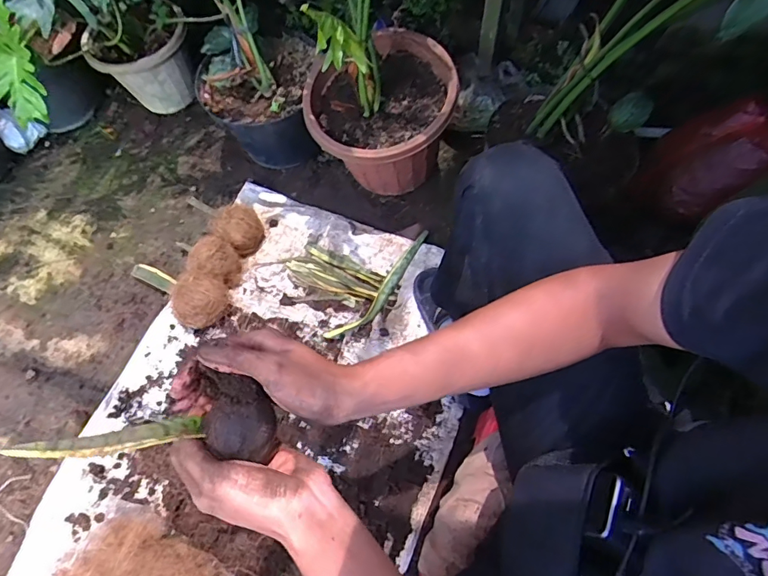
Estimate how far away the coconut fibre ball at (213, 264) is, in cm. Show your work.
Edges: (188, 253), (241, 273)
True span: about 11.7 cm
Apparent span = sqrt((241 - 188)^2 + (273 - 253)^2) = 57 px
Focal length: about 460 px
Depth = focal length * true span / apparent span = 460 * 11.7 / 57 = 94.4 cm
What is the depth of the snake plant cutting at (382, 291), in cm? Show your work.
Edges: (428, 232), (326, 339)
True span: about 29.7 cm
Apparent span = sqrt((428 - 326)^2 + (339 - 232)^2) = 148 px
Depth = focal length * true span / apparent span = 460 * 29.7 / 148 = 92.3 cm
